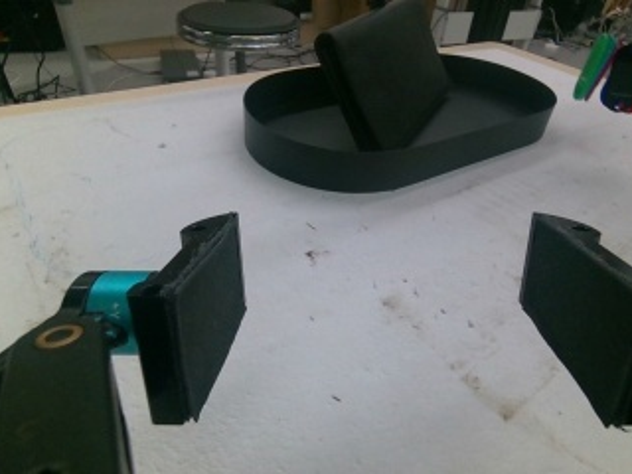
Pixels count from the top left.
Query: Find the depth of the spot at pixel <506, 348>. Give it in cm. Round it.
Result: 19 cm
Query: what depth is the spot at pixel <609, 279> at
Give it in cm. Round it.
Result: 7 cm
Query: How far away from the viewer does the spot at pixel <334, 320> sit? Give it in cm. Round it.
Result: 20 cm
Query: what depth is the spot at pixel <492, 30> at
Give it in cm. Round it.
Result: 129 cm
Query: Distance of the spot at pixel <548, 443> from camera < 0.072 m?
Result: No
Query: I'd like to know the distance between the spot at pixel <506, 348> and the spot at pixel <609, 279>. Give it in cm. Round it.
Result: 13 cm
